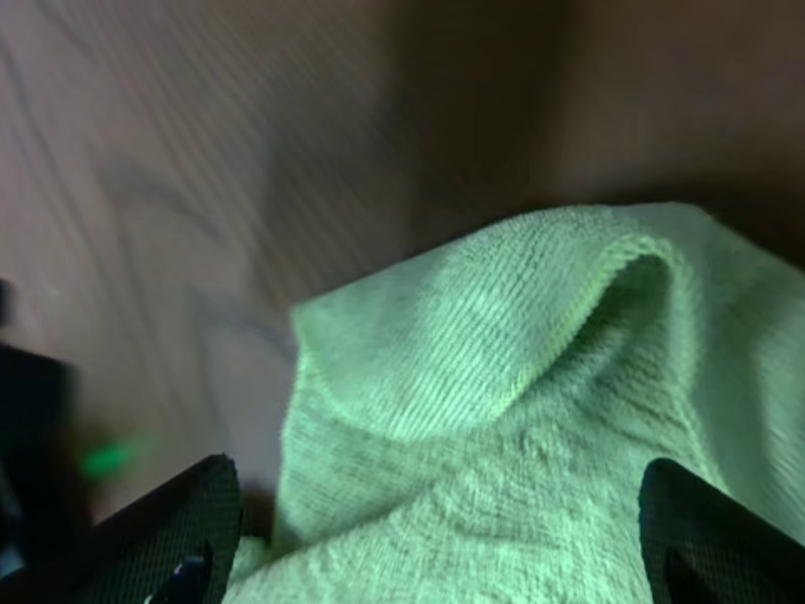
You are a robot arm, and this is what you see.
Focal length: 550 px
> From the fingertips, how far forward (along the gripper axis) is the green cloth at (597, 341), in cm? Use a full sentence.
Measured along the approach axis, the fingertips are short of the green cloth at (597, 341) by 5.6 cm.
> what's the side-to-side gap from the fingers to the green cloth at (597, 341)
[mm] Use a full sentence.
The off-center distance of the green cloth at (597, 341) from the gripper centerline is 43 mm to the right.
